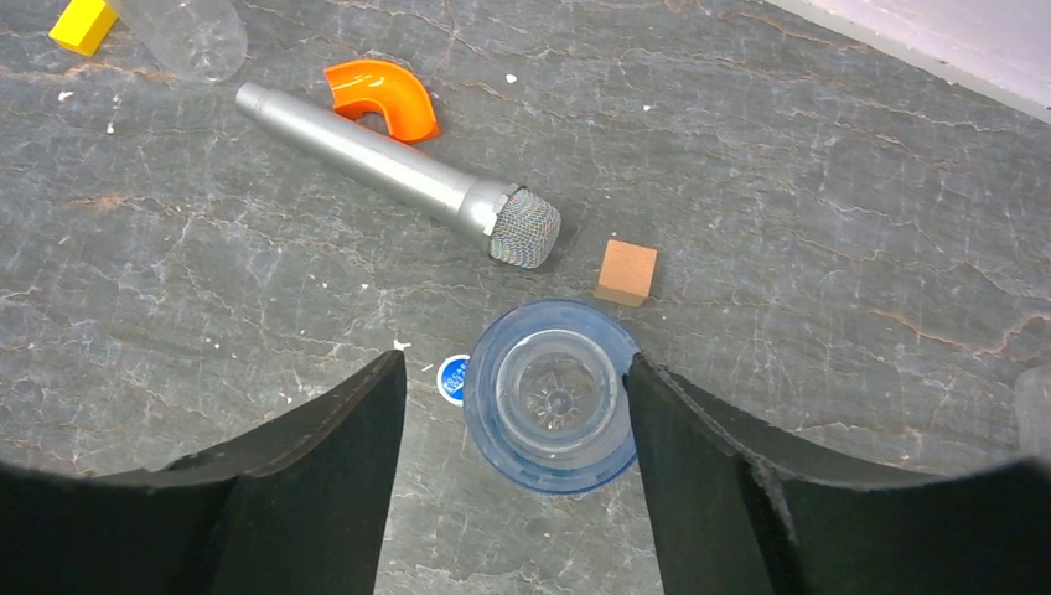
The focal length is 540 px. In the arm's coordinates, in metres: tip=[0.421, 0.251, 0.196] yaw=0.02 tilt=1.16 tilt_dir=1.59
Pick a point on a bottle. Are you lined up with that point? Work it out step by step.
Bottle: pixel (191, 30)
Going straight down, the gripper lands at: (521, 407)
Offset right in the picture ≈ -0.212 m
Offset up in the picture ≈ 0.236 m
Picture right, in the arm's axes = (cos(yaw), sin(yaw)) = (cos(0.02), sin(0.02)) = (1.000, 0.020)
Picture up, in the arm's axes = (-sin(yaw), cos(yaw)) = (-0.020, 1.000)
Move = offset right × picture right + offset up × picture up = -0.212 × (1.000, 0.020) + 0.236 × (-0.020, 1.000) = (-0.217, 0.232) m
New position = tip + move = (0.421, 0.251) + (-0.217, 0.232) = (0.204, 0.483) m
Length of the move = √((-0.217)² + 0.232²) = 0.318 m
Lined up (within 0.02 m)? 0.318 ≥ 0.02, so no
